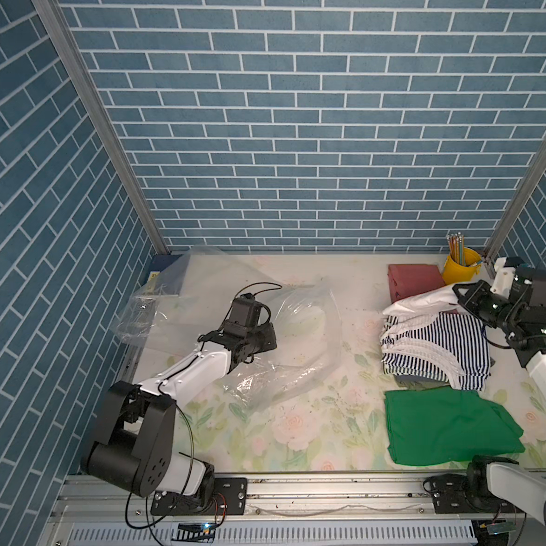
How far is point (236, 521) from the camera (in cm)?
73.5
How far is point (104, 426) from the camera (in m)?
0.442
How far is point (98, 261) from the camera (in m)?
0.886
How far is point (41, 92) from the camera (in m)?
0.713
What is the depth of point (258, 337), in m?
0.785
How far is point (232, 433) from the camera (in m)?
0.839
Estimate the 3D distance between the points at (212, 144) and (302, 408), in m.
0.754
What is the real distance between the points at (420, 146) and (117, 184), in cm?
87.7
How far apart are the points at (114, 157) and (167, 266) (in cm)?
35.3
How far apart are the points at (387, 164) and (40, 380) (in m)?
0.992
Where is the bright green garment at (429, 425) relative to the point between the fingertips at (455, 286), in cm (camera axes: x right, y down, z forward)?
-4.0, 34.4, 5.8
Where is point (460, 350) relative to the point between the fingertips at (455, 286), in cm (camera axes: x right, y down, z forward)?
6.1, 16.8, 11.5
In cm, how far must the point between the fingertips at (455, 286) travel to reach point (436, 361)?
21.9
